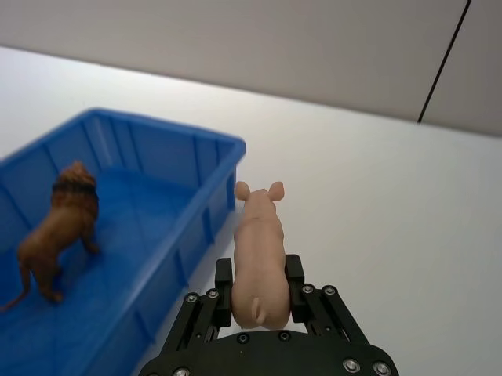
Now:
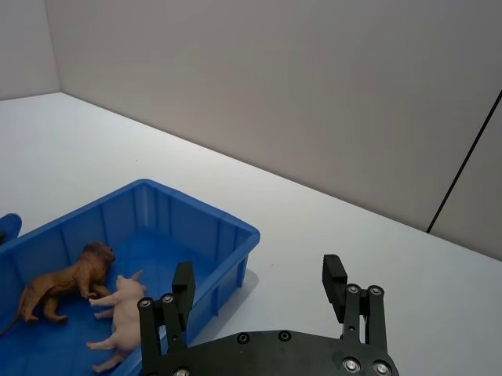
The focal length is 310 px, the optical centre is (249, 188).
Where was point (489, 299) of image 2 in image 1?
[492, 175]
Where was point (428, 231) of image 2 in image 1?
[419, 120]
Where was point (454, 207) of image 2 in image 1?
[447, 89]
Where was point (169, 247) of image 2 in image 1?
[142, 184]
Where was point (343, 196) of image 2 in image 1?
[325, 101]
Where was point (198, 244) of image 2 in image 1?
[175, 173]
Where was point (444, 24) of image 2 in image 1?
out of view
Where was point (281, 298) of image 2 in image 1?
[280, 213]
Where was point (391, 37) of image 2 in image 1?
out of view
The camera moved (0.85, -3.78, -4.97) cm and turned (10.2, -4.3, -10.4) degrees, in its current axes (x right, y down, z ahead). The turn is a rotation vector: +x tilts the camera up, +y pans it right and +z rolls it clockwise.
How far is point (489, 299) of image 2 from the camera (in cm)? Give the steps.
In image 1: (492, 175)
Lens distortion: small
Without the rotation = (492, 175) rotated by (-10.2, 4.3, 10.4) degrees = (531, 282)
Disparity in x = 531 - 489 = 42 px
Pixels from centre = 531 - 249 = 282 px
Depth = (focal length * move right - pixels from centre * move ahead) / disparity = (310 * 0.85 - 282 * (-4.97)) / 42 = (263.5 - (-1401.54)) / 42 = 1665.04 / 42 = 39.6 cm
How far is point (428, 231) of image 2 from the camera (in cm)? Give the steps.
In image 1: (419, 120)
Lens distortion: small
Without the rotation = (419, 120) rotated by (-10.2, 4.3, 10.4) degrees = (453, 209)
Disparity in x = 453 - 428 = 25 px
Pixels from centre = 453 - 249 = 204 px
Depth = (focal length * move right - pixels from centre * move ahead) / disparity = (310 * 0.85 - 204 * (-4.97)) / 25 = (263.5 - (-1013.88)) / 25 = 1277.38 / 25 = 51.1 cm
